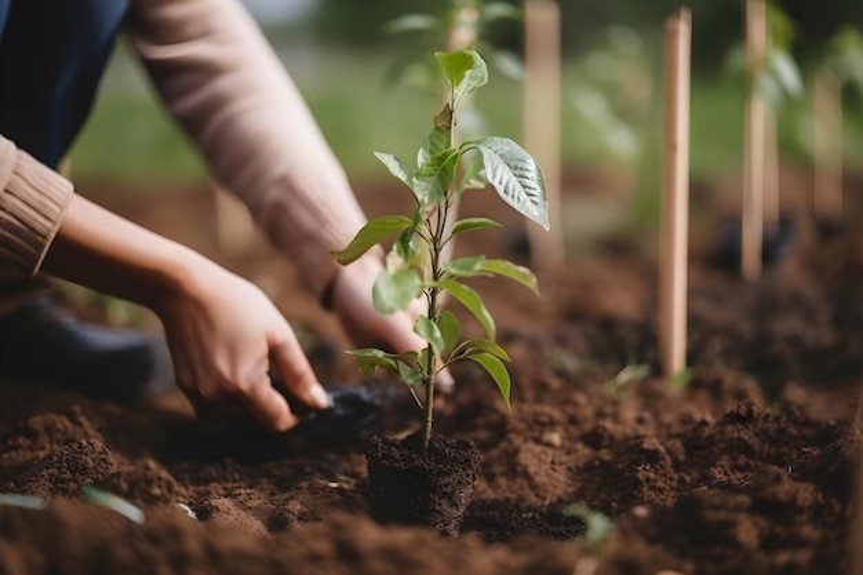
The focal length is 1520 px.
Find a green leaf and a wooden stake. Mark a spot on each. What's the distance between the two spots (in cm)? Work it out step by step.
Green leaf: at (513, 177), depth ≈ 133.0 cm
Wooden stake: at (676, 196), depth ≈ 182.1 cm
Offset in the image plane ≈ 22.2 cm
Depth offset = 182.1 − 133.0 = 49.1 cm
Total distance = √(offset in the image plane² + depth offset²) = √(22.2² + 49.1²) = 53.9 cm
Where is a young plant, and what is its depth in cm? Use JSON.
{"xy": [439, 232], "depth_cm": 137.4}
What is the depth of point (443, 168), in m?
1.348
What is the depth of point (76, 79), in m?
1.816
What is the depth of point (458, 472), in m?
1.407
